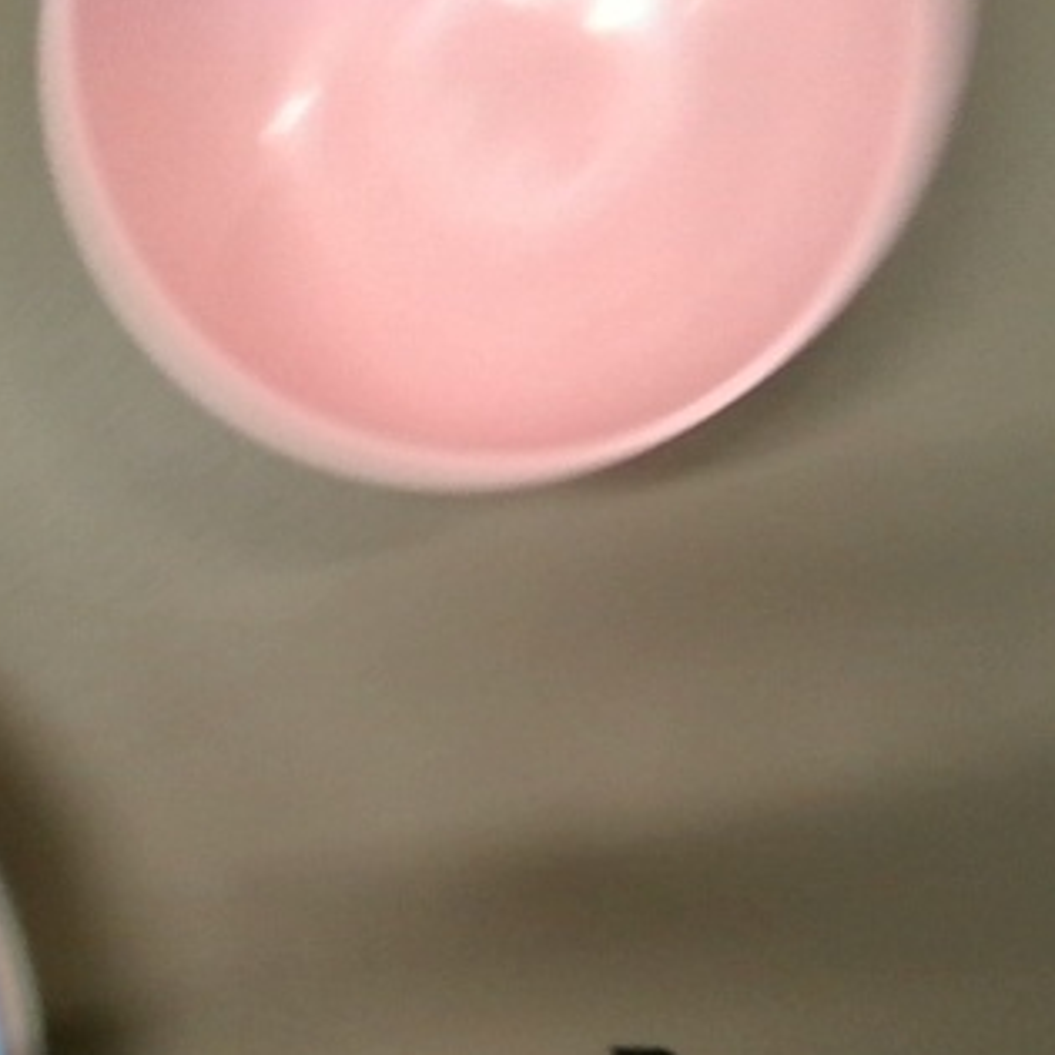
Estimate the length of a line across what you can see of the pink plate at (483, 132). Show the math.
Actual size ≈ 13.7 cm
Edges: (51, 150), (936, 150)
Size in the image = 936 - 51 = 885 px
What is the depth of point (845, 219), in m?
0.197
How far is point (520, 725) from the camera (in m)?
0.258
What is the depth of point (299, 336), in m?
0.226
